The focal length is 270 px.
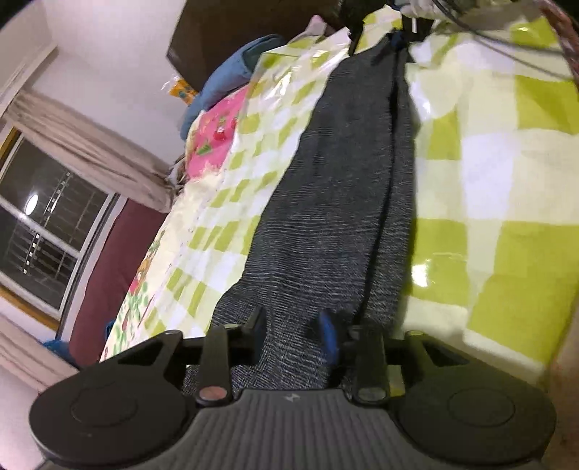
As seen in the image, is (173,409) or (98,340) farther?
(98,340)

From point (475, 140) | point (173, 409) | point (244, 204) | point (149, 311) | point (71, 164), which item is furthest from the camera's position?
point (71, 164)

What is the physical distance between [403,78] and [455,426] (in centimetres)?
30.0

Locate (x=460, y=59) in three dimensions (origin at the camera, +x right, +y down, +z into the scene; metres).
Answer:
(0.124, -0.141, 0.132)

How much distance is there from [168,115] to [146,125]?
0.704ft

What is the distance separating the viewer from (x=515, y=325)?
79 millimetres

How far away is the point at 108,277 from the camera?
179.7cm

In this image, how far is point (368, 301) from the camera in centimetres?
15.3

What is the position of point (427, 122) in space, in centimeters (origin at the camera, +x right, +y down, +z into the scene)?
(11.7, -11.1, 19.4)

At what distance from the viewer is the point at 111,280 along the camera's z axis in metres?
1.807

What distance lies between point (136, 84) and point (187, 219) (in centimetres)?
197.9

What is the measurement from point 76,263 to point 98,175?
2.683ft

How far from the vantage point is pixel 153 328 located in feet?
1.560

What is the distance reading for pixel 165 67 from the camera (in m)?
1.452

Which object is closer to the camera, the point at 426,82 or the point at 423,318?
the point at 423,318

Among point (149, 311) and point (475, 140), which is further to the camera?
point (149, 311)

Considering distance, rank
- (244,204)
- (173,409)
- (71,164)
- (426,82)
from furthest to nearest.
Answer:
(71,164)
(244,204)
(426,82)
(173,409)

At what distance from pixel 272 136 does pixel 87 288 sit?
2.185 metres

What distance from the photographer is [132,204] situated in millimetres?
1867

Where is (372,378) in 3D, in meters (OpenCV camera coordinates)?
(0.022, 0.035, 0.066)

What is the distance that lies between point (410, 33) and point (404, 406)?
15.04 inches

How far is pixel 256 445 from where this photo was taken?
4.3 cm

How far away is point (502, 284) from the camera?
0.091m
